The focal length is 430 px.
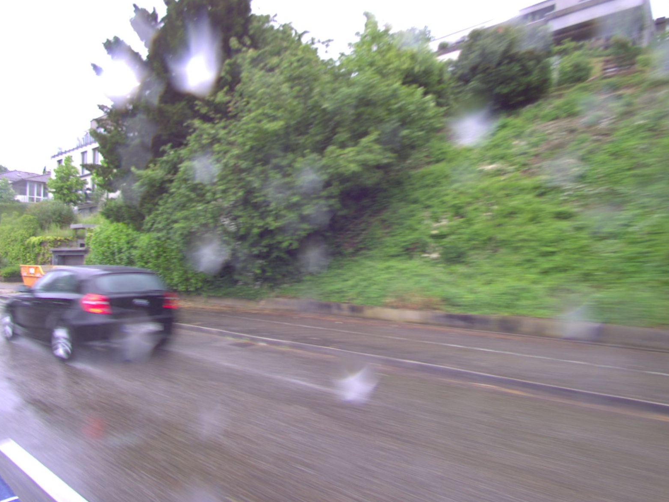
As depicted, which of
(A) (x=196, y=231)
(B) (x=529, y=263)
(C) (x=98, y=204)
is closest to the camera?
(B) (x=529, y=263)

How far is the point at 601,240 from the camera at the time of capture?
10572mm

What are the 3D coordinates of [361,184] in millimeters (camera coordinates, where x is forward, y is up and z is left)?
(12231, 1837, -742)

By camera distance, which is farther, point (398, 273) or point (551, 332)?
point (398, 273)

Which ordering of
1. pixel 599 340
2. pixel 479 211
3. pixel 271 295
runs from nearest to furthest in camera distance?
pixel 599 340 < pixel 271 295 < pixel 479 211

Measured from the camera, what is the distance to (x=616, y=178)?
11997 mm

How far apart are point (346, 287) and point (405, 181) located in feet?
22.6

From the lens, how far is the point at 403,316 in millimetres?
9605

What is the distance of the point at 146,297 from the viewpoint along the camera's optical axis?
5.51 metres

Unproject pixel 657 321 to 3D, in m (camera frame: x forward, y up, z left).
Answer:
(7.07, -1.09, -5.12)

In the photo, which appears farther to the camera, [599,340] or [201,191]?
[201,191]

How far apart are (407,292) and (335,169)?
12.9 ft

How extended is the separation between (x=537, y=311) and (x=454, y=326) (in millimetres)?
1554

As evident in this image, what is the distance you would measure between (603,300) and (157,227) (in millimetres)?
12941

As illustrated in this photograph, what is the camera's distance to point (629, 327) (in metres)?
7.20

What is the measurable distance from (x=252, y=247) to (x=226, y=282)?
74.3 inches

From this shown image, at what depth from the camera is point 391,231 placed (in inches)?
563

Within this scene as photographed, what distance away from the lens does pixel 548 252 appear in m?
10.5

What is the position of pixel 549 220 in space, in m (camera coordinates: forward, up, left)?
(11.63, 0.78, -5.67)

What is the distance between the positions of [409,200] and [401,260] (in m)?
3.43

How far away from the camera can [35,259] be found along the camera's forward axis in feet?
98.1

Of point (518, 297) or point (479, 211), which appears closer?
point (518, 297)

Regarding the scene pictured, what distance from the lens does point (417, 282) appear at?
10.3 m
